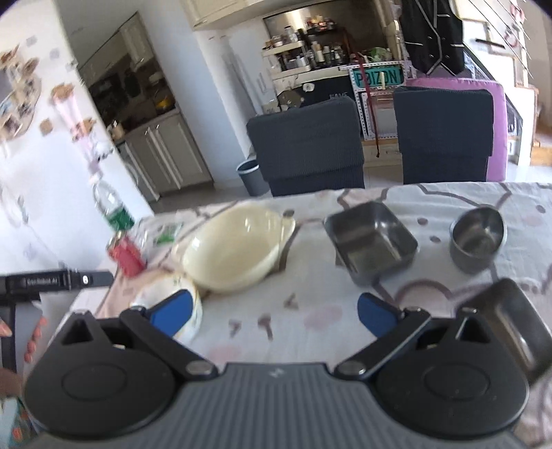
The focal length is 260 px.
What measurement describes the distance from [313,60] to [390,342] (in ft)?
6.892

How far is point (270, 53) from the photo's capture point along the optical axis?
5.394ft

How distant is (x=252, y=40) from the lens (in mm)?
1871

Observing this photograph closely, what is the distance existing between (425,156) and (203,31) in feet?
6.434

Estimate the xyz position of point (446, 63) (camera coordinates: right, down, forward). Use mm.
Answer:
(1154, -1157, 1141)

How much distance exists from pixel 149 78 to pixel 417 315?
277.4 centimetres

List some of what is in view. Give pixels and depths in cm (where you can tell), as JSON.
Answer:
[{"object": "round steel cup", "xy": [477, 238], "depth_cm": 31.0}, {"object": "cream bowl", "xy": [235, 249], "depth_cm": 48.9}, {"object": "square steel dish", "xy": [371, 242], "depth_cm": 39.7}, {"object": "lemon bowl", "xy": [162, 294]}]

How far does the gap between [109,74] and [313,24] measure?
2.319 m

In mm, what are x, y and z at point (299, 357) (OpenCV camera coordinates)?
(30, 151, 293)

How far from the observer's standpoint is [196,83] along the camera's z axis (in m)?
1.812

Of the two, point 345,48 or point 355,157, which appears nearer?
point 355,157

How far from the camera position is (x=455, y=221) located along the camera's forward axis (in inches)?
11.99

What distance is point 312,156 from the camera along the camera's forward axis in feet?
2.914

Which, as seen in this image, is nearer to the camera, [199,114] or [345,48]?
[345,48]

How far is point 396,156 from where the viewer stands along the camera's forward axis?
183.8 cm

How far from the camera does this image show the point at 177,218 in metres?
0.673

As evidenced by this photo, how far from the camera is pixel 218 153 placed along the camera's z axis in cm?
226.9
